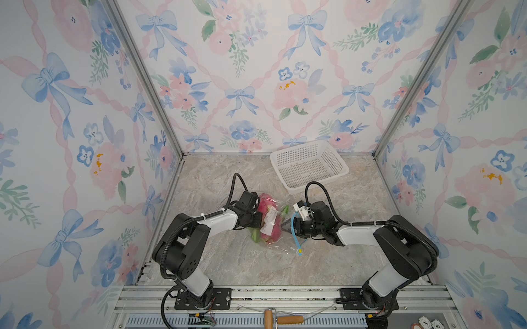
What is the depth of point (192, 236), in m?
0.47
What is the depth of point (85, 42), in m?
0.62
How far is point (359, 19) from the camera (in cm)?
76.1
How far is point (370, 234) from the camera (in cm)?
54.6
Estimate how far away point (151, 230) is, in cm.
96.9
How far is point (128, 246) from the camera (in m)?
0.80
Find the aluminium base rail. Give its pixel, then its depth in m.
(232, 308), 0.745 m
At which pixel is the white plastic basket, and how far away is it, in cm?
(305, 167), 115.6 cm
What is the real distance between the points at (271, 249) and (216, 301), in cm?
27.3
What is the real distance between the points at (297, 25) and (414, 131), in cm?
69.9
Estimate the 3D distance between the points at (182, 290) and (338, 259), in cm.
60.1
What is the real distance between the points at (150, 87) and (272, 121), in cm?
58.4
